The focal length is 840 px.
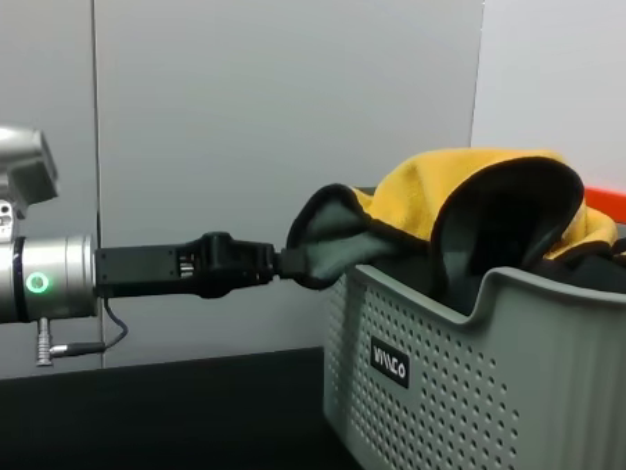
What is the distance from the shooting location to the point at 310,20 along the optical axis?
80.1 centimetres

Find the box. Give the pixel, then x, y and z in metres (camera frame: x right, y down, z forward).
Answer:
[524, 381], at (0.104, 0.073, 0.420)

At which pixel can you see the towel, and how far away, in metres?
(454, 205), 0.501 metres

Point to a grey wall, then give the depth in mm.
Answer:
(248,47), 785 mm

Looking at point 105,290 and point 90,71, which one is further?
point 90,71

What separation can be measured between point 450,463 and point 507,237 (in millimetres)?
144

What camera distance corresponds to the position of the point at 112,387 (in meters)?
0.737

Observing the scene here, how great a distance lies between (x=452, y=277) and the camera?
0.499 metres

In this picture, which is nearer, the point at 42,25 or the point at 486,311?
the point at 486,311

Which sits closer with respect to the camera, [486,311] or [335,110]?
[486,311]

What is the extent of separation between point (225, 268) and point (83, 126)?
0.291 meters

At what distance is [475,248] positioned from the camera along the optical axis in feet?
1.713

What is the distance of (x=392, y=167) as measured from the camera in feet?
2.856

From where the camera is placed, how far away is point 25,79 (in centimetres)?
72.0

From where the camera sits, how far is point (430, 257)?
21.92 inches

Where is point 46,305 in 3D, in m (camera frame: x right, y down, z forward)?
(-0.161, 0.043, 0.502)

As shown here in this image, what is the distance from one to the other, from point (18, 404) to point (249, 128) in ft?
1.065

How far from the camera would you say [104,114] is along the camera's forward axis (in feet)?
2.462

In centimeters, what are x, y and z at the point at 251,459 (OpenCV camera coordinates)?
(-4.6, 16.7, 62.2)

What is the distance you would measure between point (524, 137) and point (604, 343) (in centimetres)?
47.2
